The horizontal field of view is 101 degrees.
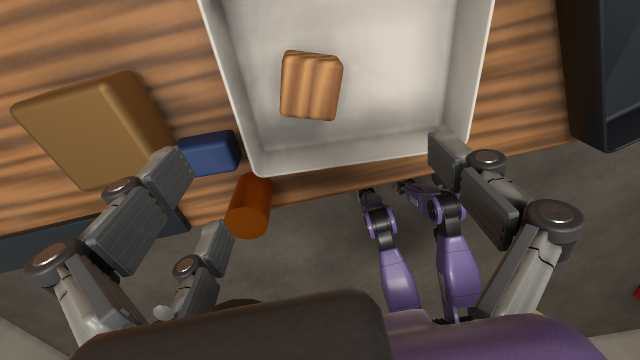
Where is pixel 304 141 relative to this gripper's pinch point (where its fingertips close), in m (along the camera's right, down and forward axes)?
(-0.014, -0.038, 0.135)

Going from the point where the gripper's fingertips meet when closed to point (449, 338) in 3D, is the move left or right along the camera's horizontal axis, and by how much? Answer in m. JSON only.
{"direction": "right", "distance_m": 0.022}

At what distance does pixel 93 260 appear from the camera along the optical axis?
0.088m

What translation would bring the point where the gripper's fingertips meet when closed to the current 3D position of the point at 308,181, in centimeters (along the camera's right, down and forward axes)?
(-1.1, 0.5, 16.8)

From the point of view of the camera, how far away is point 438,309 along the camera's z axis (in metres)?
2.017

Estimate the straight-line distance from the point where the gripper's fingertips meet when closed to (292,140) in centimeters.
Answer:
14.2

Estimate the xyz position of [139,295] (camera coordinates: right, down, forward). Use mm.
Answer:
(-1169, 748, 1723)

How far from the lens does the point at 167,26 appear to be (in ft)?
0.745

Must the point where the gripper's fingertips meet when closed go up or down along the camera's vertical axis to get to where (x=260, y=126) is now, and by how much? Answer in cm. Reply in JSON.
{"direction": "up", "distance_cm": 5.2}

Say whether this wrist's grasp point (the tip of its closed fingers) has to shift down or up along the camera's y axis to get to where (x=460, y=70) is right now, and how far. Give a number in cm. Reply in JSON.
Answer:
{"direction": "up", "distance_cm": 9.3}

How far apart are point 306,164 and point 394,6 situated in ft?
0.510

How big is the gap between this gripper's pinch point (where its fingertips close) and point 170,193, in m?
0.074

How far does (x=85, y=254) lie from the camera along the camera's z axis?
0.280 ft

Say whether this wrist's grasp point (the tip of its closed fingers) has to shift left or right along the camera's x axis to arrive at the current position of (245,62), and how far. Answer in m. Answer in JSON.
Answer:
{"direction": "left", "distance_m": 0.065}

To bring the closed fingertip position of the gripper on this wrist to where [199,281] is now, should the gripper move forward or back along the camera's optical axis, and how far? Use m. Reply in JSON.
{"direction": "back", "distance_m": 0.021}

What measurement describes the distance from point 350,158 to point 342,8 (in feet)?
0.420

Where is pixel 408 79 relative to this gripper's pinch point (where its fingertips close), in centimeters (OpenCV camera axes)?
(8.9, -9.5, 10.5)

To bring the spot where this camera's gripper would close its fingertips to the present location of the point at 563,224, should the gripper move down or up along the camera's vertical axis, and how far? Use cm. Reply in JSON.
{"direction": "down", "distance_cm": 1.7}

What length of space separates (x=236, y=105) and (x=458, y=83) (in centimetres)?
19.6

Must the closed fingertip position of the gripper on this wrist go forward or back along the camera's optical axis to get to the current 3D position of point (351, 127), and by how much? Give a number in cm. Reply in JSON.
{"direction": "forward", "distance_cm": 13.0}
